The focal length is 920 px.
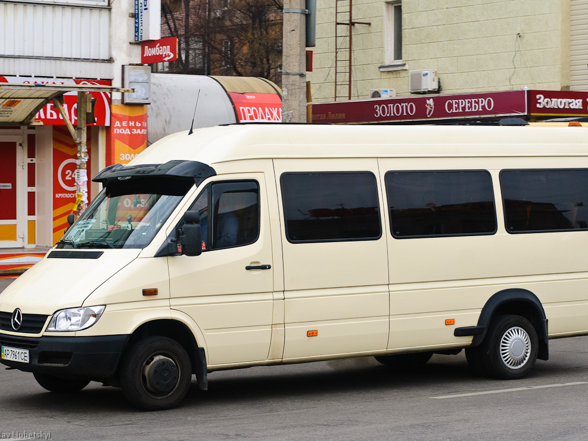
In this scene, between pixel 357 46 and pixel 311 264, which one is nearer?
pixel 311 264

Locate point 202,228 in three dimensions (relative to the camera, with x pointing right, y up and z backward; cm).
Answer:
(-77, -7, -778)

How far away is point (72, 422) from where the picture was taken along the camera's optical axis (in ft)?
23.6

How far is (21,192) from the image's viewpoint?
1857cm

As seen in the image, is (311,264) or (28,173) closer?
(311,264)

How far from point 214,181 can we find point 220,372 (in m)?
2.92

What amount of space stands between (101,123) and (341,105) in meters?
9.37

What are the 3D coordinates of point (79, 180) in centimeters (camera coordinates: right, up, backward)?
(-355, 67, -1529)

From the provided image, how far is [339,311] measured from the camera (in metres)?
8.26

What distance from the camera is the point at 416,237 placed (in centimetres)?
873

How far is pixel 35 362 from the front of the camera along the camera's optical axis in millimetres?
7286

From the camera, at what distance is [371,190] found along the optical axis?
861 centimetres

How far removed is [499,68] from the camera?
2567cm

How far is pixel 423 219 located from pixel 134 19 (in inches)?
427

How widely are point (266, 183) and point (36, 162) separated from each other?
1182 cm

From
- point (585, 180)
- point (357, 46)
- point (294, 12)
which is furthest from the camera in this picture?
point (357, 46)

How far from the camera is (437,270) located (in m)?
8.77

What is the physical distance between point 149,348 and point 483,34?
2059 centimetres

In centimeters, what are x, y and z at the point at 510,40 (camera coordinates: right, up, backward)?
(594, 494, -2521)

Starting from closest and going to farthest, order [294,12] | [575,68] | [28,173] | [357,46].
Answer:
1. [294,12]
2. [28,173]
3. [575,68]
4. [357,46]

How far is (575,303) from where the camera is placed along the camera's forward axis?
9553 millimetres

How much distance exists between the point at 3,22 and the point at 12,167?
3.11 metres

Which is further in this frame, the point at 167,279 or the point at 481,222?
the point at 481,222
